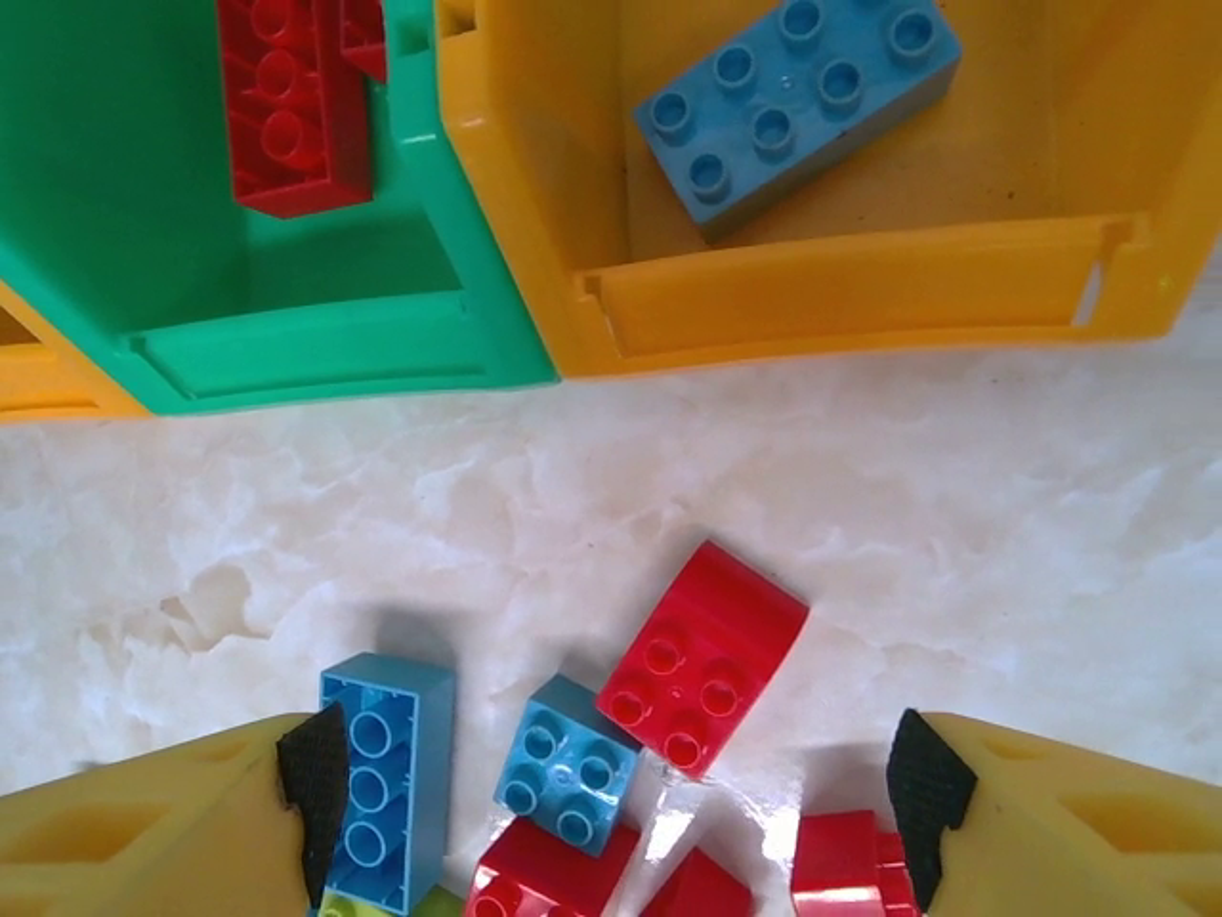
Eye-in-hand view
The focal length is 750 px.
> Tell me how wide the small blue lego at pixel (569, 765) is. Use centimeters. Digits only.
3.0
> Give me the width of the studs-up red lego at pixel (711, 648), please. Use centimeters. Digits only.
3.1
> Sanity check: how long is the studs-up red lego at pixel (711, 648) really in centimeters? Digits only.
5.0
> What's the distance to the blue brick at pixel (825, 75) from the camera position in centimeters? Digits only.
15.7
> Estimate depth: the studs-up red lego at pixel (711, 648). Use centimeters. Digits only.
17.9
